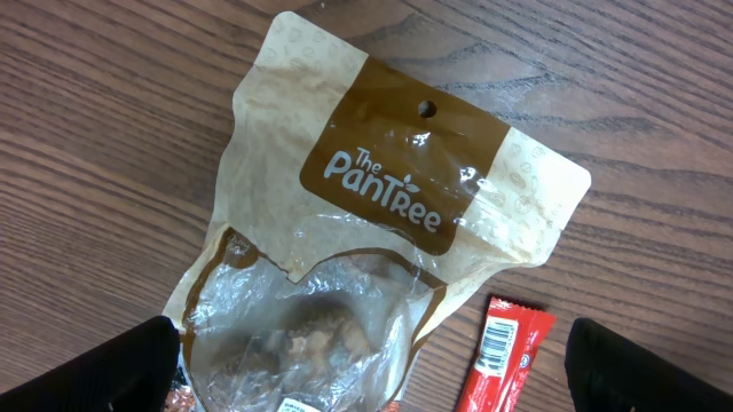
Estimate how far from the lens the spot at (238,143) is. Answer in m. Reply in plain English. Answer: Its depth is about 0.168 meters.
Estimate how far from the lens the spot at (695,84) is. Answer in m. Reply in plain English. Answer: Its depth is about 0.160 meters.
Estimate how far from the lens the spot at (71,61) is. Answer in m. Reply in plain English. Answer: Its depth is about 0.171 meters.
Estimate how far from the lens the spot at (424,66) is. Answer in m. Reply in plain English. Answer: Its depth is about 0.164 meters.
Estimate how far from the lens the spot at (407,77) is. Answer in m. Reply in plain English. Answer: Its depth is about 0.162 meters.
